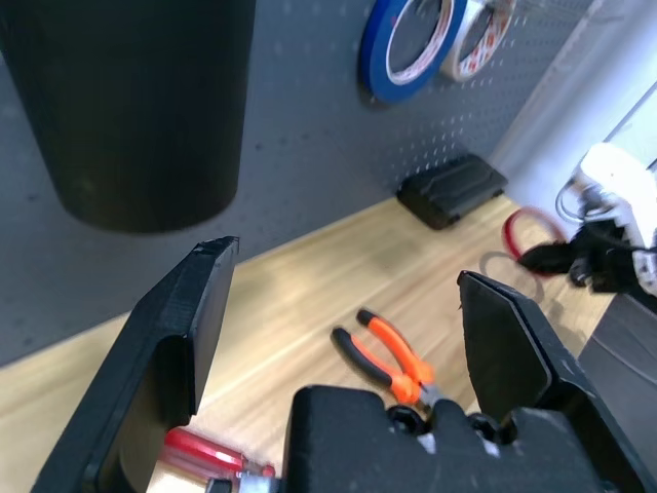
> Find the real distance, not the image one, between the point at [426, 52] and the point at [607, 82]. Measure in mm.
589 mm
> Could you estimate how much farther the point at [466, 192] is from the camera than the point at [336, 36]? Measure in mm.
298 mm
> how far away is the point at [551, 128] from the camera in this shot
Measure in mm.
842 mm
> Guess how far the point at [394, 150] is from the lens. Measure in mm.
438 mm
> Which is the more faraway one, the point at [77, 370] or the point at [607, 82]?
The point at [607, 82]
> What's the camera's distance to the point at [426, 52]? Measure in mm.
348 mm
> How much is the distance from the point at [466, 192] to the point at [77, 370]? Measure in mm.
500 mm
